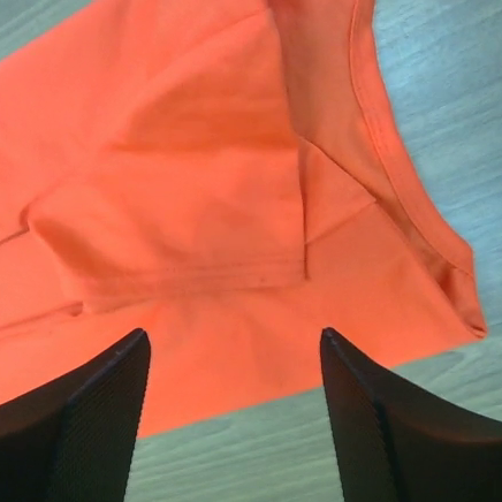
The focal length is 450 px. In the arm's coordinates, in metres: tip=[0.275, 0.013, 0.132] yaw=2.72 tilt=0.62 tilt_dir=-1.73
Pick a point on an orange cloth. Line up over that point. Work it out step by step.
Orange cloth: at (184, 169)
Spot straight below the gripper: (276, 261)
Error right in the picture ≈ -0.052 m
Error up in the picture ≈ 0.050 m
Picture right, in the arm's axes = (cos(yaw), sin(yaw)) = (cos(2.72), sin(2.72)) = (-0.912, 0.409)
Picture up, in the arm's axes = (-sin(yaw), cos(yaw)) = (-0.409, -0.912)
Move = error right × picture right + error up × picture up = -0.052 × (-0.912, 0.409) + 0.050 × (-0.409, -0.912) = (0.027, -0.067) m
New position = tip + move = (0.275, 0.013) + (0.027, -0.067) = (0.302, -0.054) m
Distance to move = √(0.027² + (-0.067)²) = 0.072 m
Already lined up (within 0.02 m)? 0.072 ≥ 0.02, so no
